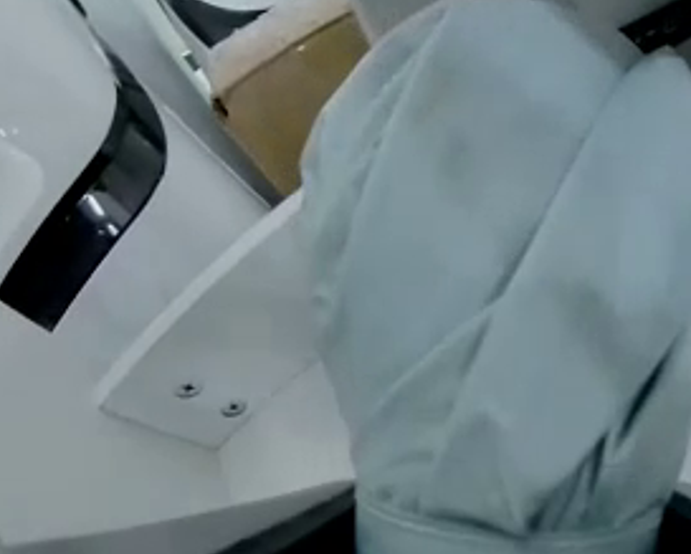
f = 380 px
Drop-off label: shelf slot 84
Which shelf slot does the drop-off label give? The drop-off label gives shelf slot 84.
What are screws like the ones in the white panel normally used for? Fastening parts together
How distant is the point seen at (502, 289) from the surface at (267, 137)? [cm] 24.9
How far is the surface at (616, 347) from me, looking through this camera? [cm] 4.9
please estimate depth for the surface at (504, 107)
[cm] 5.8
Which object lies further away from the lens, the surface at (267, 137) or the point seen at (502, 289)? surface at (267, 137)
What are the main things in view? Pale grey-blue fabric, white panels, two screws, a black strip, a brown box-like object
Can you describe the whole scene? A large piece of creased, pale grey-blue fabric fills much of the right side. Behind it and to the left are smooth white panels, one holding two screws, along with a curved glossy black strip. A brown, box-like object is partly visible near the top.
